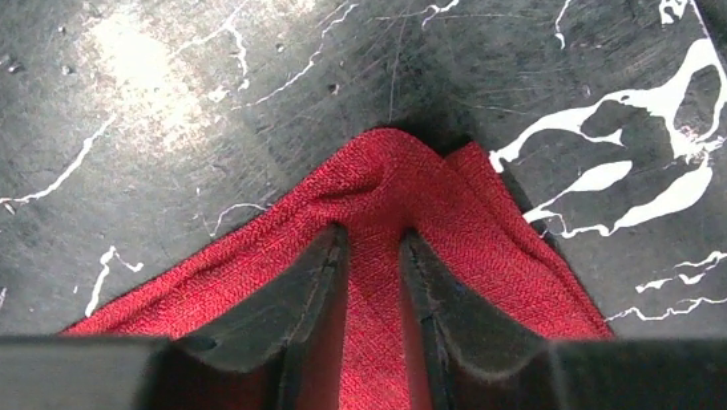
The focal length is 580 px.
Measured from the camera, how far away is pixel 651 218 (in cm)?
14.6

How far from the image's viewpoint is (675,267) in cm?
15.2

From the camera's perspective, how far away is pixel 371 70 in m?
0.134

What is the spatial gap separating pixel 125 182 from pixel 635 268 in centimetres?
13.7

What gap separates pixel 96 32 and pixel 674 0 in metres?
0.132

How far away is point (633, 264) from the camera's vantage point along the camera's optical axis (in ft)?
0.500

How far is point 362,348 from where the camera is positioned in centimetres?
16.6

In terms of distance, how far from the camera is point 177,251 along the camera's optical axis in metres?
0.160

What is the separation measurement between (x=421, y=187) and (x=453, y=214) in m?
0.011

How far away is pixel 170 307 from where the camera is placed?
6.57 inches

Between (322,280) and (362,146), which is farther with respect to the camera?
(362,146)

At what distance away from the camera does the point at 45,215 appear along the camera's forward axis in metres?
0.158

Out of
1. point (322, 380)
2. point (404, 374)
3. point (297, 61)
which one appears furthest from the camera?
point (404, 374)

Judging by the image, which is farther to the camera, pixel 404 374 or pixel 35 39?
pixel 404 374

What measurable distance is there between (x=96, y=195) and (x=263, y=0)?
0.070m

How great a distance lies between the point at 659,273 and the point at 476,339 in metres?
0.099

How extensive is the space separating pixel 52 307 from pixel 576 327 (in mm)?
151

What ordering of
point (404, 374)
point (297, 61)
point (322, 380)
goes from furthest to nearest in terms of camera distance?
1. point (404, 374)
2. point (297, 61)
3. point (322, 380)

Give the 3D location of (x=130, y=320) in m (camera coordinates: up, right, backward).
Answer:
(-0.033, -0.067, -0.171)

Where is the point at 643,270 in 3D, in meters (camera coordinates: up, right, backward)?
(-0.017, 0.075, -0.153)

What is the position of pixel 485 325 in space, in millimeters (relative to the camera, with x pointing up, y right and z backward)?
(-17, 18, -83)

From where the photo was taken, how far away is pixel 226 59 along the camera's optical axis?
0.442 ft

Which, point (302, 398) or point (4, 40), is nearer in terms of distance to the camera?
point (302, 398)
